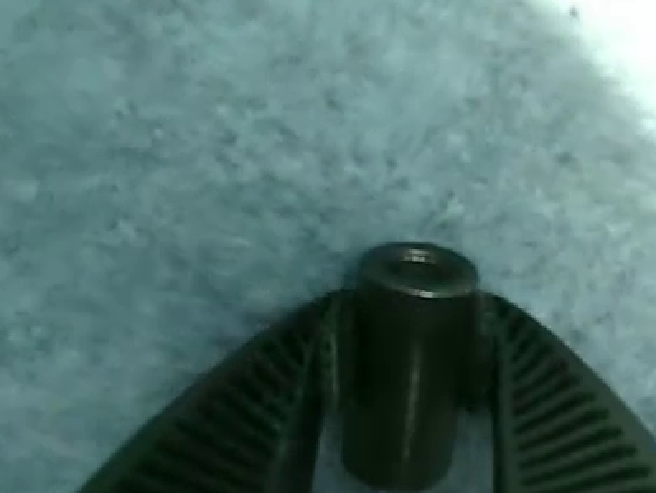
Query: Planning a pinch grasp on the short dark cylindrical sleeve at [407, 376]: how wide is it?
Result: Around 1.7 centimetres.
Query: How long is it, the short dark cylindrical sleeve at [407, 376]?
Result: Around 3.6 centimetres.
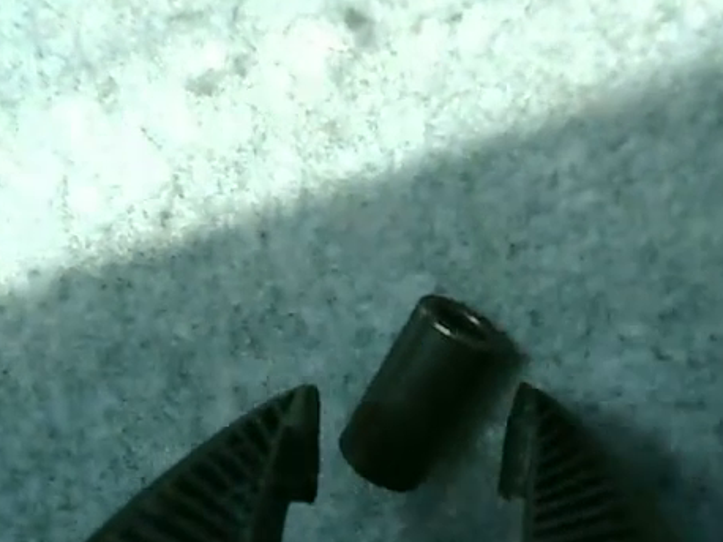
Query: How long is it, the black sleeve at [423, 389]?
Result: Around 3.7 centimetres.
